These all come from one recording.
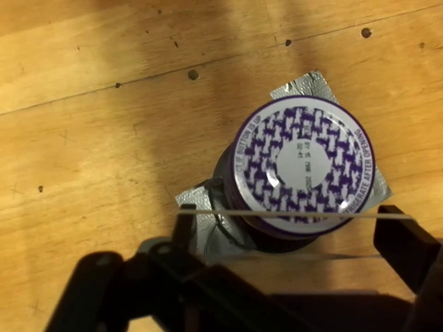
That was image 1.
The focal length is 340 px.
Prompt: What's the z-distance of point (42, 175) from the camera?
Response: ~296 millimetres

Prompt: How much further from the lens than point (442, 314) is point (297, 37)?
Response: ~221 millimetres

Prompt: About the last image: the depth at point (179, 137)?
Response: ~293 millimetres

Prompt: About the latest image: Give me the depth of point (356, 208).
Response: ~146 millimetres

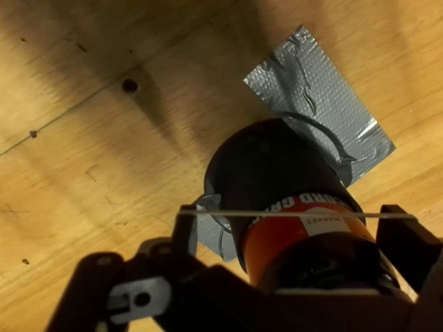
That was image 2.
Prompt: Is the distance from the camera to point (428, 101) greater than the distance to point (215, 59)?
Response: yes

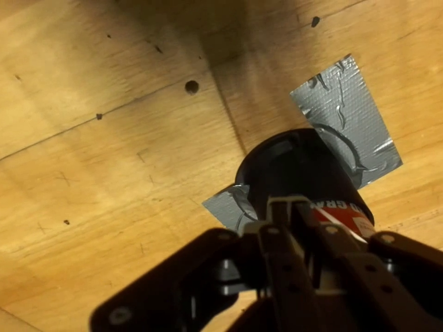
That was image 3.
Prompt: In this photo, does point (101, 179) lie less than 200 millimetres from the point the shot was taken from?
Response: no

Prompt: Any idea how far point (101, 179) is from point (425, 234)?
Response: ~345 millimetres

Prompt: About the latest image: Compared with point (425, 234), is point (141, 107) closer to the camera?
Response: yes

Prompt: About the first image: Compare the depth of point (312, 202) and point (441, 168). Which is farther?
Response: point (441, 168)

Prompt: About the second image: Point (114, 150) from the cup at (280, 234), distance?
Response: ~129 millimetres

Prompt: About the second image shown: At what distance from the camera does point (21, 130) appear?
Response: ~214 millimetres

